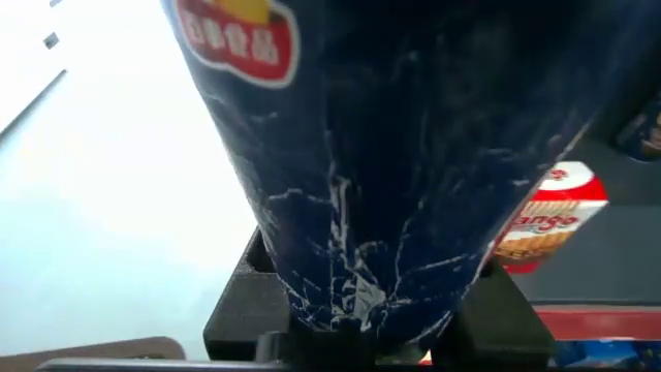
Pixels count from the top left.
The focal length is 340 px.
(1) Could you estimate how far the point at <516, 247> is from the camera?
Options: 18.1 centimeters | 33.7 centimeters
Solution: 33.7 centimeters
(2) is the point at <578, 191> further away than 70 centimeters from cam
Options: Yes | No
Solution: No
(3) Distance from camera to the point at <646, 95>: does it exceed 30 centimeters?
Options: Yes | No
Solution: Yes
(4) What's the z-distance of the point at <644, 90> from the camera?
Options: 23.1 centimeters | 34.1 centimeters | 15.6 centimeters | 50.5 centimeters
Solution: 50.5 centimeters
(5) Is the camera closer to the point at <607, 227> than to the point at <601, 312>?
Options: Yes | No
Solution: No
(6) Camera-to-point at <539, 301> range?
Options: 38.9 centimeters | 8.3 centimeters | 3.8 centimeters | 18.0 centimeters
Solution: 38.9 centimeters
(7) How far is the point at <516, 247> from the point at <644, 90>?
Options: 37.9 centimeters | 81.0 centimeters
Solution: 37.9 centimeters
